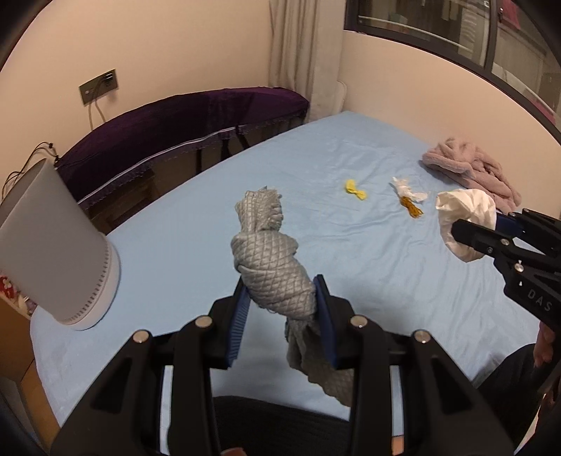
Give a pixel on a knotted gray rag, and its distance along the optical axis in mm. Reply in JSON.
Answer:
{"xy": [271, 259], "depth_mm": 104}

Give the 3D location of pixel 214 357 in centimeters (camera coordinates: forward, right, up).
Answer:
(6.2, -2.3, -4.5)

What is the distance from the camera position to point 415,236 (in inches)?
18.01

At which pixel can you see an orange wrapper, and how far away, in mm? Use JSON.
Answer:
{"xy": [414, 208], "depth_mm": 497}

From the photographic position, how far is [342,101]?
3.412ft

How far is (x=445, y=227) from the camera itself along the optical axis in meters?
0.132

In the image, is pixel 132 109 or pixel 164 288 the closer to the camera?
pixel 164 288

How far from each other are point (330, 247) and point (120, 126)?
77.9 centimetres

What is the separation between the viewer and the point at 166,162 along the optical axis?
3.058 ft

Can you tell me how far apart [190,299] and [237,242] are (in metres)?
0.303

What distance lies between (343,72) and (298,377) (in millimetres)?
1331

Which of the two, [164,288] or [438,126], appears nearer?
[164,288]

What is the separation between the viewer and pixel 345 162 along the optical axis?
651 millimetres

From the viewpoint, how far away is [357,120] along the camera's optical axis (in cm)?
94.4

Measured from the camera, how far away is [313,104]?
3.323 ft

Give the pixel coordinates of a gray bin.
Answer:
[52, 241]

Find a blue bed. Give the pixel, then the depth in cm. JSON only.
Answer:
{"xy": [368, 266], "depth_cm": 40.4}

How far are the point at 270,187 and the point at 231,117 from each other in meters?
0.424

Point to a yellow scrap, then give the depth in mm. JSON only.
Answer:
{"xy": [352, 189], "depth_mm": 544}

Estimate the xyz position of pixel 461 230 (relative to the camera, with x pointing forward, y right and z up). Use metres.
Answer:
(0.118, 0.132, -0.002)

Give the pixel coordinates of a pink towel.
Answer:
(473, 172)

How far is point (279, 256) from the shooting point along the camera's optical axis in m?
0.105

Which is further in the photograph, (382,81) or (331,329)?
(382,81)
